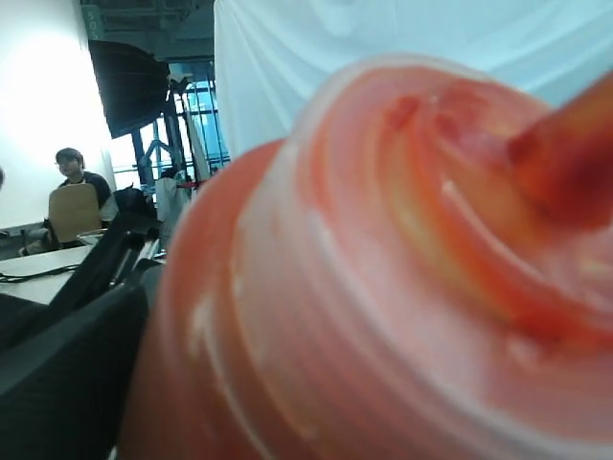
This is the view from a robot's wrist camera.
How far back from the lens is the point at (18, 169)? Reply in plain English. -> Roughly 2.96 meters from the viewpoint.
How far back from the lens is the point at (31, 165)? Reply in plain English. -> Roughly 3.01 meters from the viewpoint.
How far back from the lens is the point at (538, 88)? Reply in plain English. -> Roughly 0.96 meters from the viewpoint.
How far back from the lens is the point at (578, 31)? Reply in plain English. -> Roughly 0.89 meters from the viewpoint.
